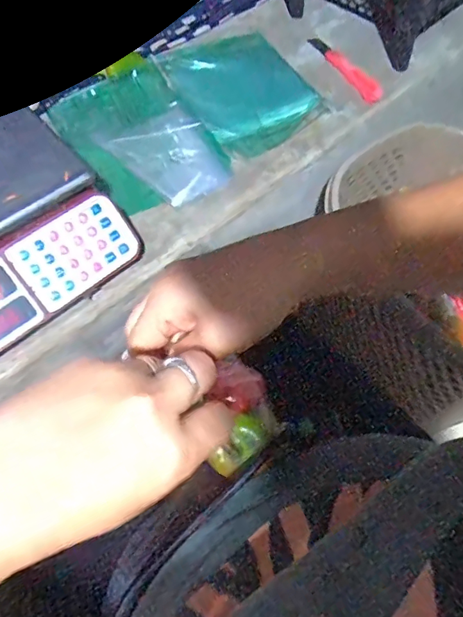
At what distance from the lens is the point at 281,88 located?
0.75 meters

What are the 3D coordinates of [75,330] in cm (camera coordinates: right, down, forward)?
(-18.5, 2.6, 56.0)

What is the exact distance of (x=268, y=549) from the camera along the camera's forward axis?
0.24 m

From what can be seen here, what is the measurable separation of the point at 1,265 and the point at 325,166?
0.47 m

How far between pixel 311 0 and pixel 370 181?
0.36 metres

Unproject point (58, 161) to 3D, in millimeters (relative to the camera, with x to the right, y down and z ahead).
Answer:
(-259, -220, 708)

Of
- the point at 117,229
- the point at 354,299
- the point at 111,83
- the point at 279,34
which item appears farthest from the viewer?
the point at 279,34

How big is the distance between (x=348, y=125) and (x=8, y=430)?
2.217 feet

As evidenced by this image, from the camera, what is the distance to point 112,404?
186 millimetres

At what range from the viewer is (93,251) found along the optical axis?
548 mm

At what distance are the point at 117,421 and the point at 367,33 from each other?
860 millimetres

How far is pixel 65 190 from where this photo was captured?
0.52m

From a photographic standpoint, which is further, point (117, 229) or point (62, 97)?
point (62, 97)

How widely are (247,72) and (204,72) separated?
0.230 feet

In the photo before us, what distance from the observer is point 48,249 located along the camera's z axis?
0.53 meters

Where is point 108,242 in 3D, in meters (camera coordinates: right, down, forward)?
(-0.145, -0.077, 0.554)

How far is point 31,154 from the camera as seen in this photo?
0.71 metres

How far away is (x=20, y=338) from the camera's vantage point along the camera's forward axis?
52.0cm

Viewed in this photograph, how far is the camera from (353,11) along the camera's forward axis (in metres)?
0.85

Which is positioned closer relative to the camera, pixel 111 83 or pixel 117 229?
pixel 117 229

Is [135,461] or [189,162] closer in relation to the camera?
[135,461]

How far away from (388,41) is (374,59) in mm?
33

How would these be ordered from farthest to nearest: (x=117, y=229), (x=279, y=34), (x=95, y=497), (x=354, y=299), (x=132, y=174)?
(x=279, y=34) → (x=132, y=174) → (x=117, y=229) → (x=354, y=299) → (x=95, y=497)
